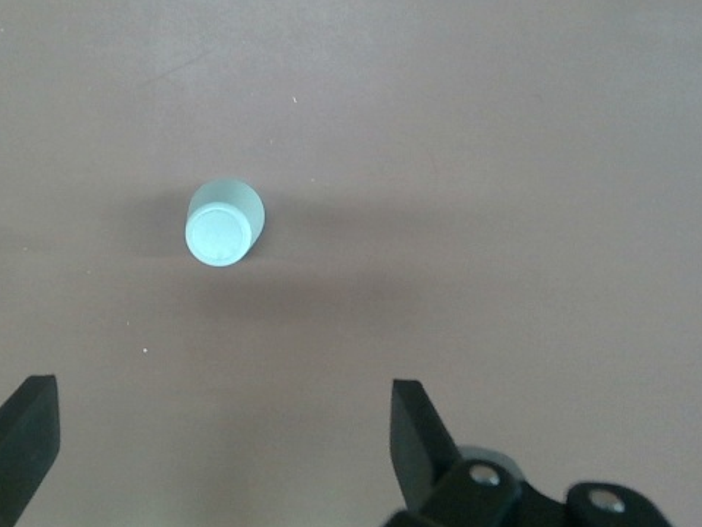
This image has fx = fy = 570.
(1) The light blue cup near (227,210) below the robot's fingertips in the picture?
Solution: no
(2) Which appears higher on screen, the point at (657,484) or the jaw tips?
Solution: the jaw tips
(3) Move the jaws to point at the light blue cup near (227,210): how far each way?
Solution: left: 0.8in / up: 0.1in
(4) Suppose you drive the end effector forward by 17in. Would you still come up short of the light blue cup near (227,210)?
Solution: no
